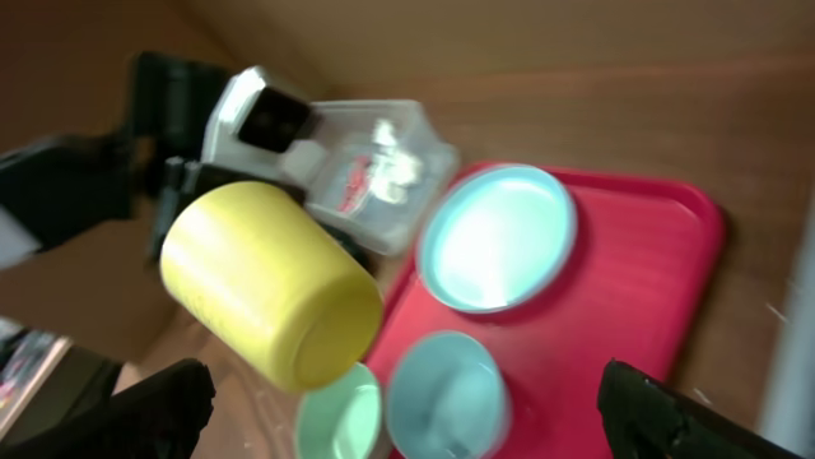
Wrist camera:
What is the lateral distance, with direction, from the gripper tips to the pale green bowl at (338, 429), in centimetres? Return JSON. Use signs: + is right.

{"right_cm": -7.6}

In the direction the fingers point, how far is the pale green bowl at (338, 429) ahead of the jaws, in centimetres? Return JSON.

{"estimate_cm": 26.1}

